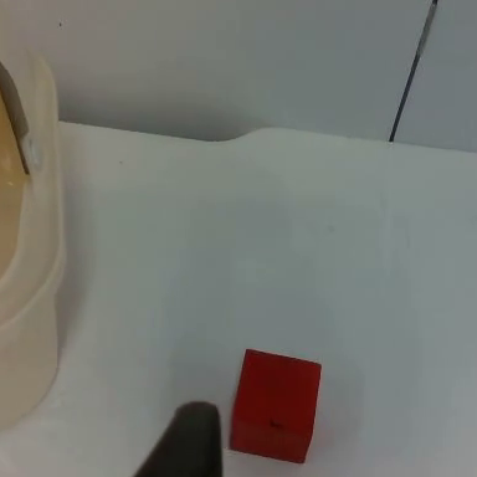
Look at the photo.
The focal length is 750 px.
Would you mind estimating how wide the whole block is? 0.049 meters
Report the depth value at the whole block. 0.464 meters
